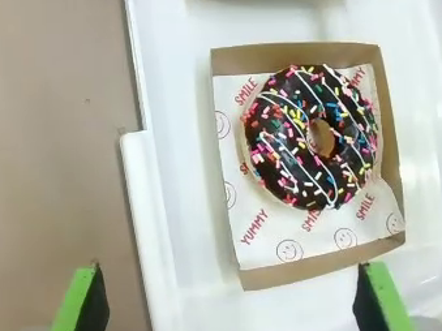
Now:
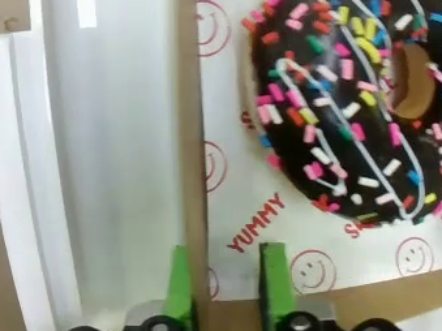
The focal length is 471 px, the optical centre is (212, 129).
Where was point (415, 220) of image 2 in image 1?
[336, 205]
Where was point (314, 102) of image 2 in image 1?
[278, 149]
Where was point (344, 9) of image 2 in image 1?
[286, 107]
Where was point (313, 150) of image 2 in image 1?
[280, 171]
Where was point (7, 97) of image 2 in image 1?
[135, 160]
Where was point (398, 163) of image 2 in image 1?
[321, 173]
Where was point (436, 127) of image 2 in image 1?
[337, 156]
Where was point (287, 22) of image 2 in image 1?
[261, 116]
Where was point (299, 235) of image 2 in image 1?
[278, 231]
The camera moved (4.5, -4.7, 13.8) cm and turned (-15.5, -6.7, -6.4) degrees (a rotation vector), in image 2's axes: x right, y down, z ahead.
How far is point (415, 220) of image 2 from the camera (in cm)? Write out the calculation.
Same point in image 1: (336, 205)
Lens distortion: too large to triangulate
Depth ≈ 13.7 cm
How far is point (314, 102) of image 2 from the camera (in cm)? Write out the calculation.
Same point in image 1: (278, 149)
Lens distortion: small
Corrected for the turn = (278, 149) rotated by (15.5, 6.7, 6.4) degrees = (342, 30)
Shift in y = 30 - 102 = -72 px
Pixels from centre = 30 - 129 = -99 px
Depth = (focal length · move down - pixels from centre · move ahead) / shift = (471 · (-4.7) - (-99) · 13.8) / (-72) = (-2213.7 - (-1366.2)) / (-72) = -847.5 / (-72) = 11.8 cm
